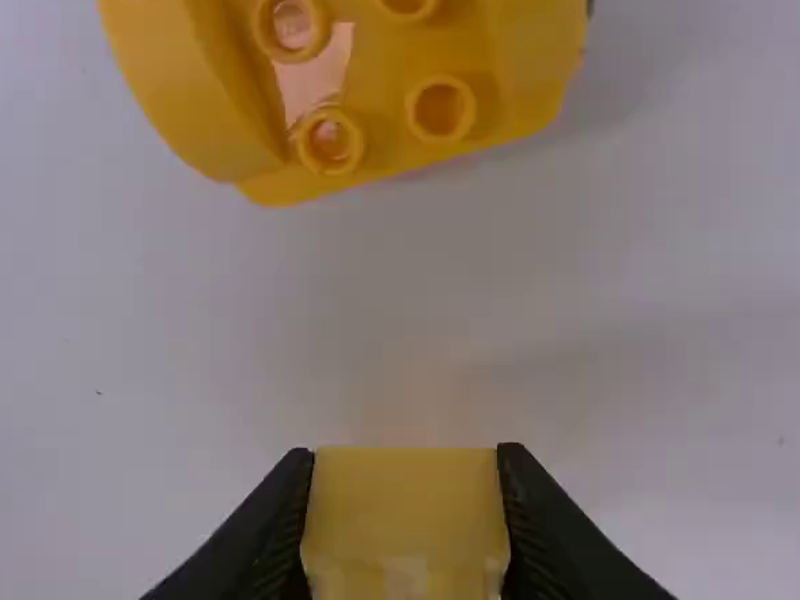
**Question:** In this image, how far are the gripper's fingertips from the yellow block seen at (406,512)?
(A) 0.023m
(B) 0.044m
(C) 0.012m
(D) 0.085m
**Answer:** C

